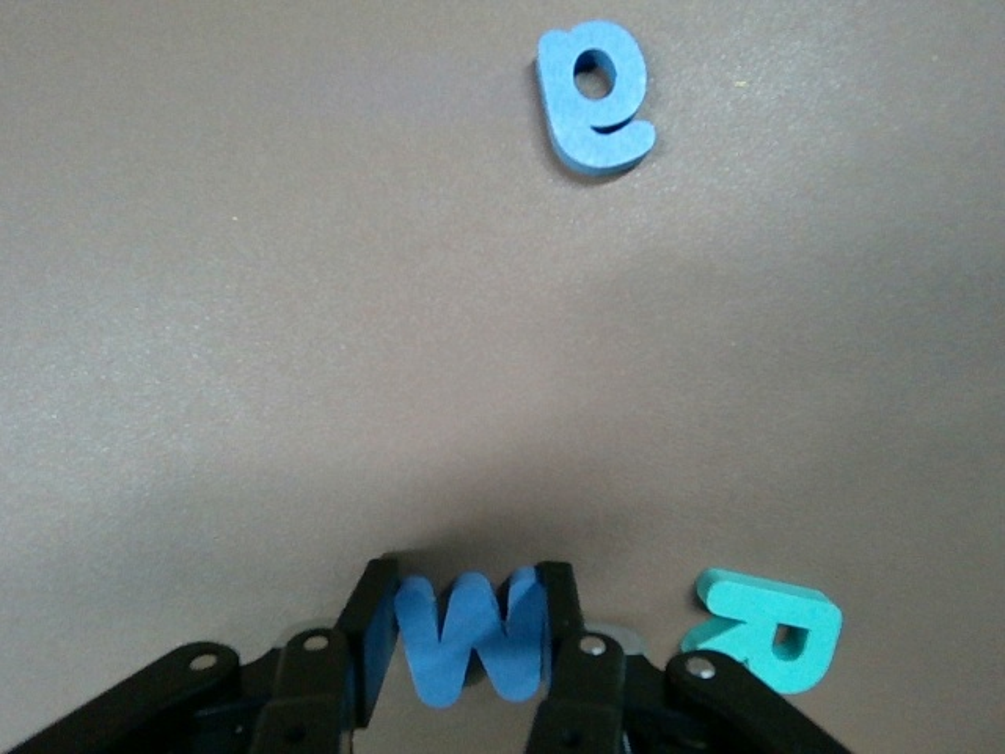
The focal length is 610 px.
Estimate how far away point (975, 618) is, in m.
0.152
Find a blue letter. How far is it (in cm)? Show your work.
Position in the image: (594, 140)
Endpoints: (543, 106), (644, 90)
Apparent span = √((644 - 543)² + (106 - 90)²) = 102 px
Real span ≈ 2.3 cm
Depth = focal length · real span / apparent span = 610 · 2.3 / 102 = 13.8 cm
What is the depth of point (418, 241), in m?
0.149
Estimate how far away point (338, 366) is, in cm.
15.1
